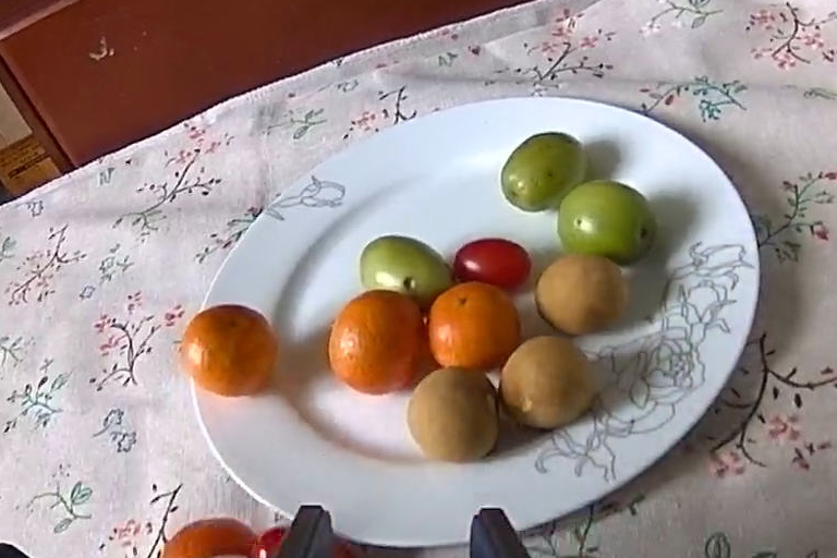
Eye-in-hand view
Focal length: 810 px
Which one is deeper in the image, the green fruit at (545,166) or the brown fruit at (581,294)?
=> The green fruit
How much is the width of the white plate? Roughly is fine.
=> Around 20 cm
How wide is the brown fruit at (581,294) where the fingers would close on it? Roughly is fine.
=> Around 3 cm
